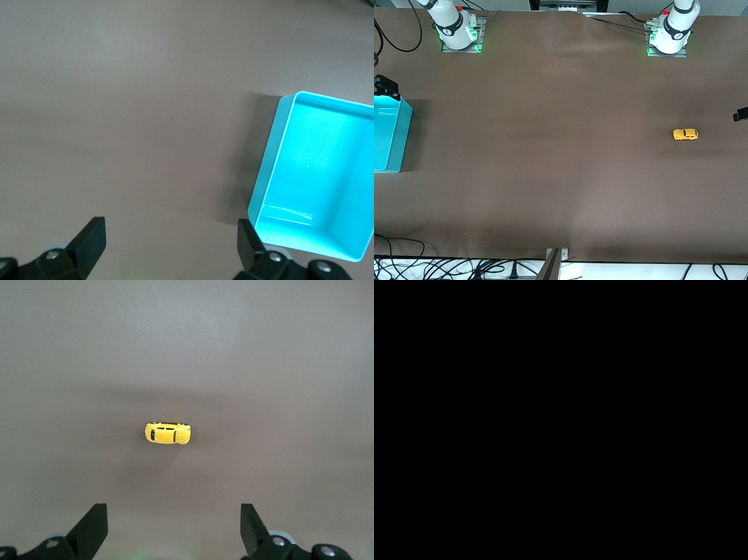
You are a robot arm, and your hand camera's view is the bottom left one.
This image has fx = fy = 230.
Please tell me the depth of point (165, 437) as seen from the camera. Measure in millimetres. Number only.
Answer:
511
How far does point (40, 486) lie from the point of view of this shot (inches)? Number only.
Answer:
22.3
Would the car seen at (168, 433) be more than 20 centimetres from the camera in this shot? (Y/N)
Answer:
Y
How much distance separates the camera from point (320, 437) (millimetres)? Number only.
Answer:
577
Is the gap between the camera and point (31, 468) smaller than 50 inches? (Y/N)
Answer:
Y
